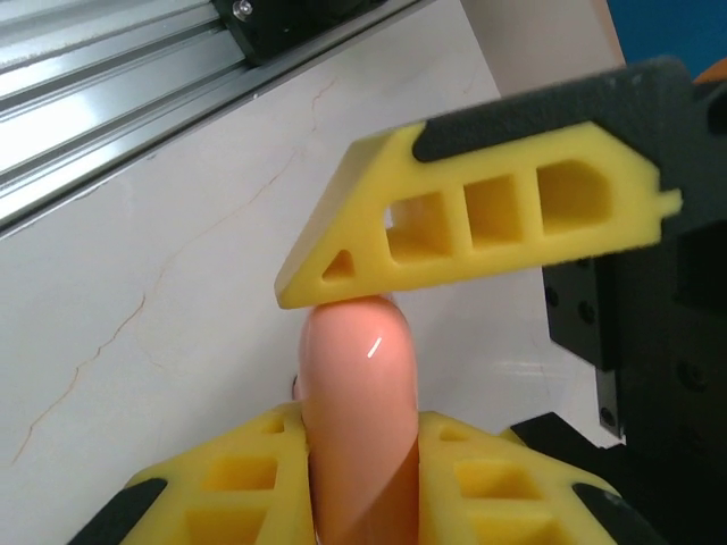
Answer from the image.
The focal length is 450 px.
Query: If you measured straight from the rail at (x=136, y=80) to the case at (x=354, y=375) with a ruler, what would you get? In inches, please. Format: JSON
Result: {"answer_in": 11}
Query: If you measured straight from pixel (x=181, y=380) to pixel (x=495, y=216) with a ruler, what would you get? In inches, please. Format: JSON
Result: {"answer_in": 9}
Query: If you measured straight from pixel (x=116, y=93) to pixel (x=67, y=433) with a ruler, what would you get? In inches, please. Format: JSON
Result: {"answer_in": 7}
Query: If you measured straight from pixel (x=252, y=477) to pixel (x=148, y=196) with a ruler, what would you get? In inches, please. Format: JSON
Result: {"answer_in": 9}
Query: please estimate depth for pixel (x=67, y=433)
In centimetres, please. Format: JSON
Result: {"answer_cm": 22}
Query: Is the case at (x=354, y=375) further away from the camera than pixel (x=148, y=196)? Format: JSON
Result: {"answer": false}
